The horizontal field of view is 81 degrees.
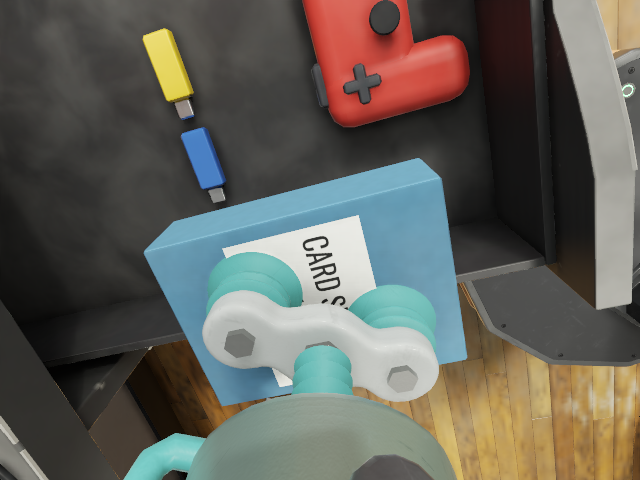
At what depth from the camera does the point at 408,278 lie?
0.126 m

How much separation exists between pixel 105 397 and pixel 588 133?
0.301 meters

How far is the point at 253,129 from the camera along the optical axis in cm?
25.5

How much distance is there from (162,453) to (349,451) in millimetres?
38

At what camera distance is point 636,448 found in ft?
3.709

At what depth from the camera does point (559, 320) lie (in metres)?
0.691

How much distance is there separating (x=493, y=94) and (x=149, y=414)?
117.2 cm

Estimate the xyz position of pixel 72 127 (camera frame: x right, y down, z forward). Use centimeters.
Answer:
(-17.1, -7.8, 26.1)

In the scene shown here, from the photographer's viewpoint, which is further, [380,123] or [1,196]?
[1,196]

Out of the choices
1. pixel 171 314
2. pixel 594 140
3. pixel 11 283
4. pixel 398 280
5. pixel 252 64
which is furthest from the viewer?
pixel 11 283

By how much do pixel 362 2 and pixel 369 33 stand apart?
0.050 ft

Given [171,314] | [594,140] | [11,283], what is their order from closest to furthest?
[594,140], [171,314], [11,283]

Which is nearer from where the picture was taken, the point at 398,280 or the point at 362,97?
the point at 398,280

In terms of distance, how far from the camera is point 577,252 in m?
0.182

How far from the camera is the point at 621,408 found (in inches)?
42.41

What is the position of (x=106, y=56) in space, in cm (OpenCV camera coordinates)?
(-13.7, -11.8, 24.2)

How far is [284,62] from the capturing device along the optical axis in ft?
0.781

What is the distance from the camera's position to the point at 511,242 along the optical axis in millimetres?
228

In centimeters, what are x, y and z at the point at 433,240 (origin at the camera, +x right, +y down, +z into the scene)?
(3.6, 0.0, 12.0)

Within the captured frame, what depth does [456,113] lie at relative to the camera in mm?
244

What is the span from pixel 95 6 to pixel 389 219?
240mm

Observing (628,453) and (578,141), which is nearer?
(578,141)

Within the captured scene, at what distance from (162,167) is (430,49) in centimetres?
19.0
